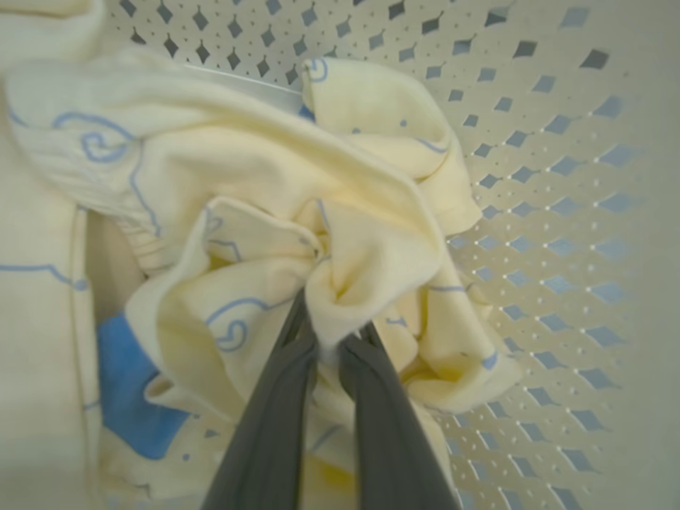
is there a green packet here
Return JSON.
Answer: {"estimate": false}
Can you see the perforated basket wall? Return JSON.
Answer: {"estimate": true}
